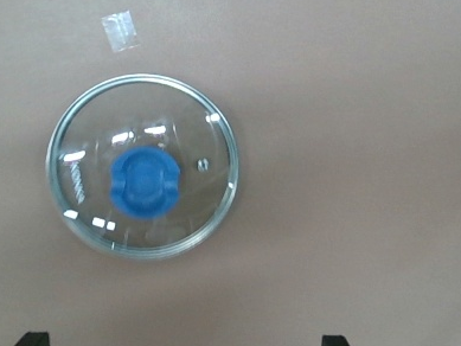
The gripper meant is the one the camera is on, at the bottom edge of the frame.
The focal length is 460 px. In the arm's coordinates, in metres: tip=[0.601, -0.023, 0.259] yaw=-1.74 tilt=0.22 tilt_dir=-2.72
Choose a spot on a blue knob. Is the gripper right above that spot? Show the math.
Blue knob: at (146, 173)
Where the gripper would land: (170, 173)
Error right in the picture ≈ -0.019 m
Error up in the picture ≈ 0.001 m
Picture right, in the arm's axes = (cos(yaw), sin(yaw)) = (cos(-1.74), sin(-1.74)) = (-0.168, -0.986)
Picture up, in the arm's axes = (-sin(yaw), cos(yaw)) = (0.986, -0.168)
Move = error right · picture right + error up · picture up = -0.019 · (-0.168, -0.986) + 0.001 · (0.986, -0.168) = (0.004, 0.019) m
New position = tip + move = (0.601, -0.023) + (0.004, 0.019) = (0.605, -0.004) m
Distance to move = √(0.004² + 0.019²) = 0.019 m
Lined up (within 0.02 m)? 0.019 < 0.02, so yes
